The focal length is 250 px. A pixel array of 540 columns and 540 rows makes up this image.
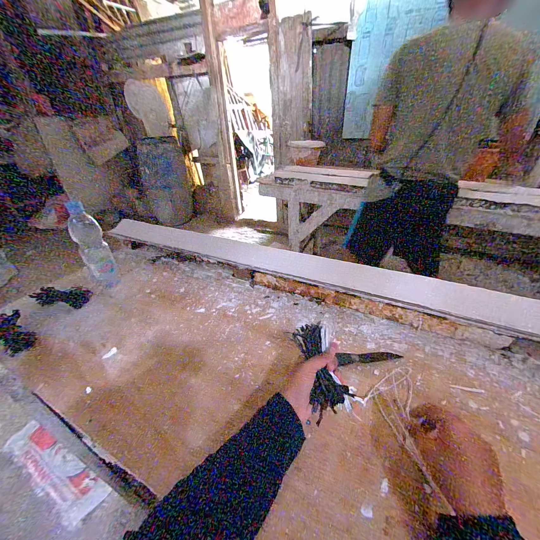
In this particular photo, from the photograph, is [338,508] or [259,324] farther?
[259,324]

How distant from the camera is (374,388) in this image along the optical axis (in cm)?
43.9

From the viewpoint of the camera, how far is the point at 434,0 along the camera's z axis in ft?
5.285

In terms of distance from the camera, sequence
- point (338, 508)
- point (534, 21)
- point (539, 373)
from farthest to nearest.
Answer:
point (534, 21) > point (539, 373) > point (338, 508)

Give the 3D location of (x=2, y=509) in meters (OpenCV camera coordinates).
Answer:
(-0.480, 0.429, 0.448)

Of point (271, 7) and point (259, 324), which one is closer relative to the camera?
point (259, 324)

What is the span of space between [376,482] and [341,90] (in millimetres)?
2555

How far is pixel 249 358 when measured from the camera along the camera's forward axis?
501mm

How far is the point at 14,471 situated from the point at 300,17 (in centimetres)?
262.7

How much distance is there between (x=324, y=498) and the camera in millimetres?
322

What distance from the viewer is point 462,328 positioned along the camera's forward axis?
498mm

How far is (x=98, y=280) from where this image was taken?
701mm

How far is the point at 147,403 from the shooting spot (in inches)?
17.58

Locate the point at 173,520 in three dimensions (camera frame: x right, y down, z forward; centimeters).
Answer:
(-10.5, 27.2, 27.2)

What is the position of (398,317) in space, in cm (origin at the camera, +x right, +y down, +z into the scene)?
(28.1, 10.4, 54.8)

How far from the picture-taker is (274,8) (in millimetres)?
2034

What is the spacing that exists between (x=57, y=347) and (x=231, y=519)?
0.533m

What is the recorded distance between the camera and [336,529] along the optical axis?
0.983 ft

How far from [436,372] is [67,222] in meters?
0.823

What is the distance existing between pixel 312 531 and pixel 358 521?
0.188 ft

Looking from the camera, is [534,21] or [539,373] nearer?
[539,373]

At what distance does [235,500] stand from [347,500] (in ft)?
0.467

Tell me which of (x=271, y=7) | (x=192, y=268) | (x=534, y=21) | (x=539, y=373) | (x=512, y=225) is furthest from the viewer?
(x=271, y=7)
